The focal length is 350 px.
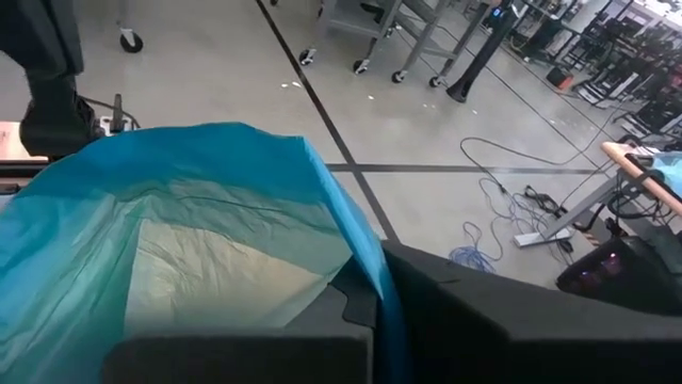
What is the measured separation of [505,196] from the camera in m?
2.75

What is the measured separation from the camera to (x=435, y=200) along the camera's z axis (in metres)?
2.36

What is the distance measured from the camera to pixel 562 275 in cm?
223.3

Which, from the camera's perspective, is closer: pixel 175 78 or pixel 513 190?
pixel 175 78

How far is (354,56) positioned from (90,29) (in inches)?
85.37

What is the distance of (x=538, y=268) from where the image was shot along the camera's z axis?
228.7 centimetres

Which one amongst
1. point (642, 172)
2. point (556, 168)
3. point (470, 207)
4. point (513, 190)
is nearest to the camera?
point (642, 172)

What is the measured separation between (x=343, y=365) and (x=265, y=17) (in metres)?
3.70

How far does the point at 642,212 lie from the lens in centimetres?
197.7

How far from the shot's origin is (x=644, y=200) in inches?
79.19

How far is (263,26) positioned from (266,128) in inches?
58.15

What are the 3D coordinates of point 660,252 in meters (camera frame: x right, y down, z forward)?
(1.756, 0.320, 1.889)

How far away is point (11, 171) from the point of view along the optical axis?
0.52 m

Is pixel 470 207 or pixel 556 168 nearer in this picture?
pixel 470 207

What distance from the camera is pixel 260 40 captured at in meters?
2.89

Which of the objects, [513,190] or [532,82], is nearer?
[513,190]

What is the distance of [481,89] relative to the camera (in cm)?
431.2

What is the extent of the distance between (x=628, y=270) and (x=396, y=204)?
1.32 m

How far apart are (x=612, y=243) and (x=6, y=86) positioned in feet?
10.67

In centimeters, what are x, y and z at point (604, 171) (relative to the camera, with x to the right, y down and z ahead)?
(304.3, -26.8, 396.5)

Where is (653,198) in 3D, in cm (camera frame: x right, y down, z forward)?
(158.7, 2.3, 174.2)

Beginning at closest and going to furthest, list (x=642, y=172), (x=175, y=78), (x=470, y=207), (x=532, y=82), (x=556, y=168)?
(x=642, y=172) → (x=175, y=78) → (x=470, y=207) → (x=556, y=168) → (x=532, y=82)

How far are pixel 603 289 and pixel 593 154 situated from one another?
3.03 metres
